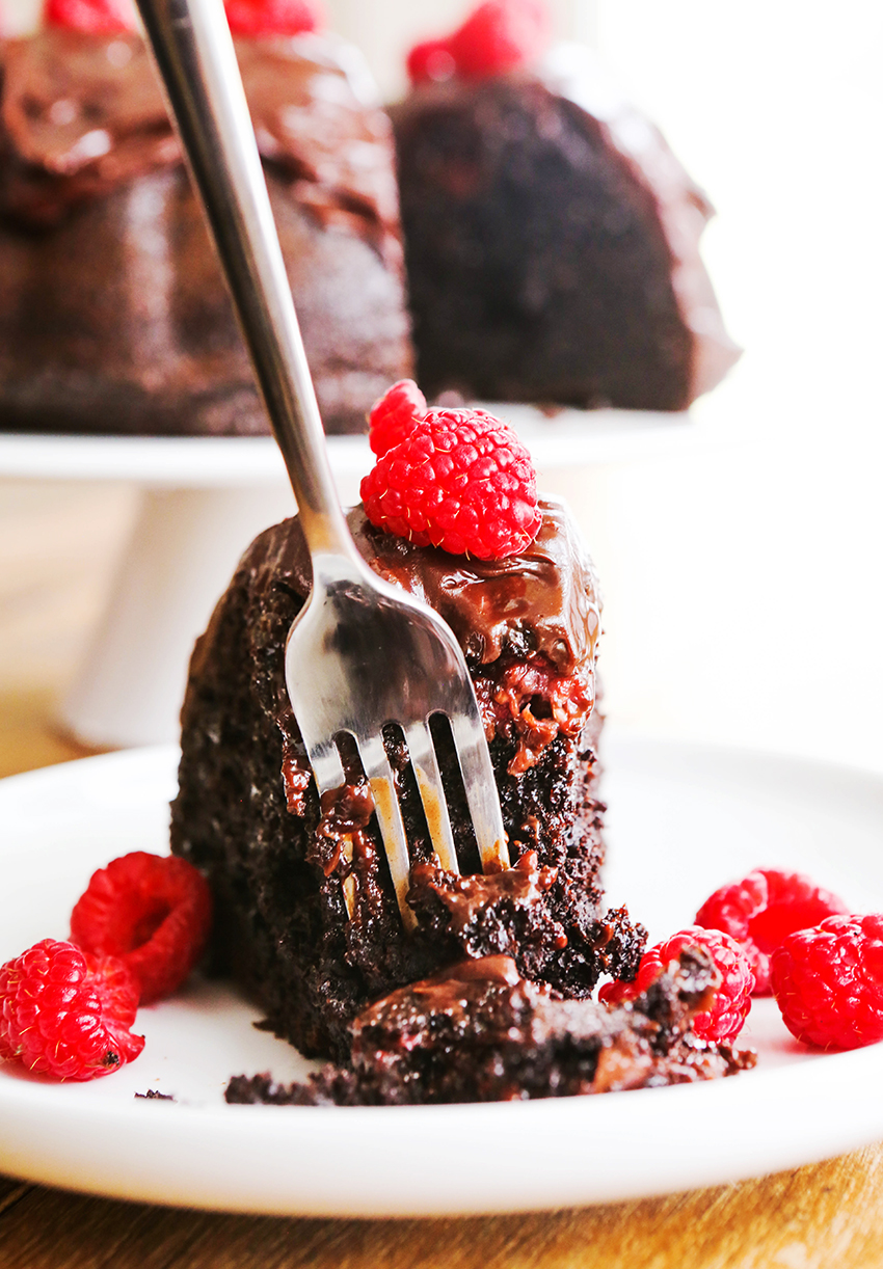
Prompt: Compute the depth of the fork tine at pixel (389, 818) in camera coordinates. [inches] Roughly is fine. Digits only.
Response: 12

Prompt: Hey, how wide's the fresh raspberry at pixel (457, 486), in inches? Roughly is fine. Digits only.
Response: 1

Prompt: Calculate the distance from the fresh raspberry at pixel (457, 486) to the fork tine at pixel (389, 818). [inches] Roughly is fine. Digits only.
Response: 2

